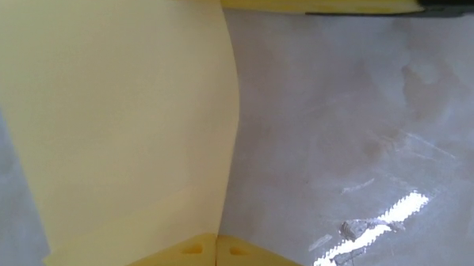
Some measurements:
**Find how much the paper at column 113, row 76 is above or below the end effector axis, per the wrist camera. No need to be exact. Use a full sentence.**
In the gripper frame, the vertical correction needed to align with the paper at column 113, row 76 is 4 cm up.

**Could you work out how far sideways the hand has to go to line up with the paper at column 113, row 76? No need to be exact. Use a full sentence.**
To be in line with the paper at column 113, row 76, the fingertips should slide 4 cm to the left.

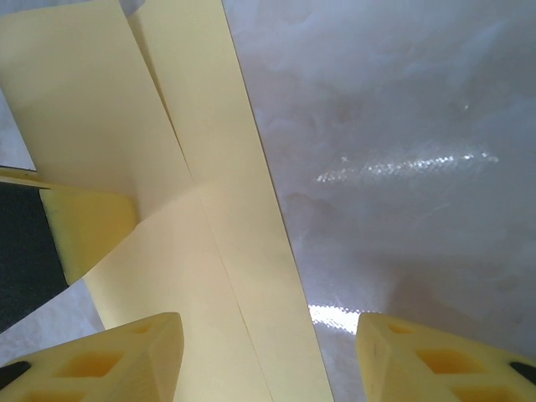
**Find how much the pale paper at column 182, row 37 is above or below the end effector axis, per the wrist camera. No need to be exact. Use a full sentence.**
In the gripper frame, the vertical correction needed to align with the pale paper at column 182, row 37 is 8 cm up.

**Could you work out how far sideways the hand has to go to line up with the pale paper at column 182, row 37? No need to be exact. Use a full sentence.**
To be in line with the pale paper at column 182, row 37, the fingertips should slide 4 cm to the left.

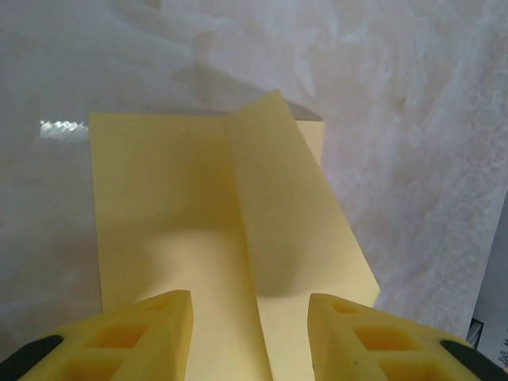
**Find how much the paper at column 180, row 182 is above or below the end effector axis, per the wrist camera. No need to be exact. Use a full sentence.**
In the gripper frame, the vertical correction needed to align with the paper at column 180, row 182 is 3 cm up.

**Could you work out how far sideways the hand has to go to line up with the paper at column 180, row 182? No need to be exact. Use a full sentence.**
To be in line with the paper at column 180, row 182, the fingertips should slide 2 cm to the left.

